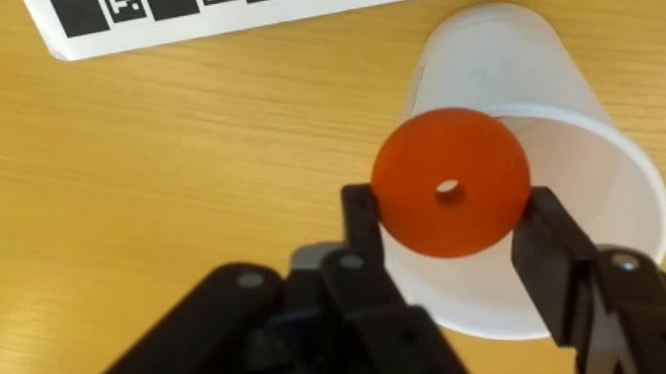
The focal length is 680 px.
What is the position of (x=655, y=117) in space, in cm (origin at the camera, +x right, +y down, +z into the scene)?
(13.8, -3.0, 29.2)

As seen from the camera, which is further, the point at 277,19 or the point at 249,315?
the point at 277,19

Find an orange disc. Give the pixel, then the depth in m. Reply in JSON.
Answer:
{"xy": [451, 164], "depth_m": 0.159}

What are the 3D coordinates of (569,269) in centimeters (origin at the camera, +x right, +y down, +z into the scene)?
(4.7, 1.6, 13.6)

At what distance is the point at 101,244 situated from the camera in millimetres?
390

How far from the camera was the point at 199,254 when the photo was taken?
0.383 m

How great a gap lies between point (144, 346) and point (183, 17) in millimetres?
195

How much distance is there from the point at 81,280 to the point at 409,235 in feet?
0.992

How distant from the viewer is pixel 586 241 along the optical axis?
0.139m

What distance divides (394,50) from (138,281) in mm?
216

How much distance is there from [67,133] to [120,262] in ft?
0.295

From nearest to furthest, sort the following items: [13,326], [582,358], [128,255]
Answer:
1. [582,358]
2. [128,255]
3. [13,326]

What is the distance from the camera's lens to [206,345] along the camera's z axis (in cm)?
10.3

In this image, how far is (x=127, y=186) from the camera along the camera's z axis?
35.9 cm

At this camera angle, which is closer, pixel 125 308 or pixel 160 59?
pixel 160 59

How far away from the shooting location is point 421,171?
0.161 metres

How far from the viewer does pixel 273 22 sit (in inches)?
10.67

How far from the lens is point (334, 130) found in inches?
12.54
